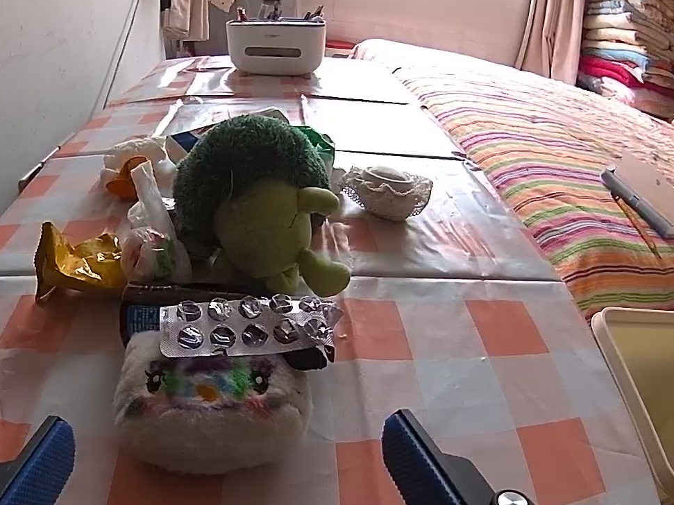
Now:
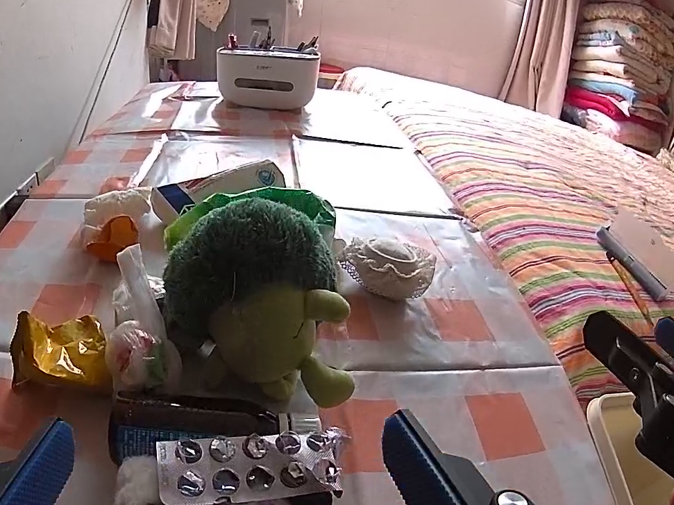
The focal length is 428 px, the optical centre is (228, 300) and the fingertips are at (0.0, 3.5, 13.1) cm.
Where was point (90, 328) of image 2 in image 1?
[108, 244]
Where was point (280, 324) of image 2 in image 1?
[276, 216]
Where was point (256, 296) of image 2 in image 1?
[252, 192]
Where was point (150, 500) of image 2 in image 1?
[153, 358]
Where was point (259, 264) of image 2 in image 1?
[252, 163]
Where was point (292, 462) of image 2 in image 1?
[285, 320]
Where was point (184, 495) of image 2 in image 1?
[184, 348]
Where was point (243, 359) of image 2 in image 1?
[245, 253]
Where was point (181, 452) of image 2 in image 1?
[182, 312]
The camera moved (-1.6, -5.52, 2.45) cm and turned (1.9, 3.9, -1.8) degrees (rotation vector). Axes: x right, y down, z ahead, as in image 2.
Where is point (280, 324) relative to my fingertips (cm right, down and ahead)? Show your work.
Same point in image 1: (276, 216)
Lens distortion: small
With the camera's turn undone = (276, 216) rotated by (-1.9, -3.9, 1.8) degrees = (249, 232)
Shift in y = 232 − 324 = -92 px
Pixels from centre = 232 − 300 = -68 px
Depth = (focal length × move down − pixels from centre × move ahead) ÷ shift = (428 × (-5.52) − (-68) × 2.45) ÷ (-92) = (-2362.56 − (-166.6)) ÷ (-92) = -2195.96 ÷ (-92) = 23.9 cm
Right of the camera = (x − centre x) × depth ÷ focal length = (280 − 228) × 23.9 ÷ 428 = 2.9 cm
Down from the camera = (y − centre y) × depth ÷ focal length = (324 − 300) × 23.9 ÷ 428 = 1.3 cm
Offset = (right, down, depth) − fingertips = (2.9, 1.3, 23.9) − (0.0, 3.5, 13.1) = (2.9, -2.2, 10.8) cm
Between the fingers? no
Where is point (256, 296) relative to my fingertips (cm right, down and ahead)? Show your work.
Same point in image 1: (252, 192)
Lens distortion: small
With the camera's turn undone = (252, 192) rotated by (-1.9, -3.9, 1.8) degrees = (226, 207)
Shift in y = 207 − 296 = -89 px
Pixels from centre = 207 − 300 = -93 px
Depth = (focal length × move down − pixels from centre × move ahead) ÷ shift = (428 × (-5.52) − (-93) × 2.45) ÷ (-89) = (-2362.56 − (-227.85)) ÷ (-89) = -2134.71 ÷ (-89) = 24.0 cm
Right of the camera = (x − centre x) × depth ÷ focal length = (256 − 228) × 24.0 ÷ 428 = 1.6 cm
Down from the camera = (y − centre y) × depth ÷ focal length = (296 − 300) × 24.0 ÷ 428 = -0.2 cm
Offset = (right, down, depth) − fingertips = (1.6, -0.2, 24.0) − (0.0, 3.5, 13.1) = (1.6, -3.7, 10.9) cm
Between the fingers? no
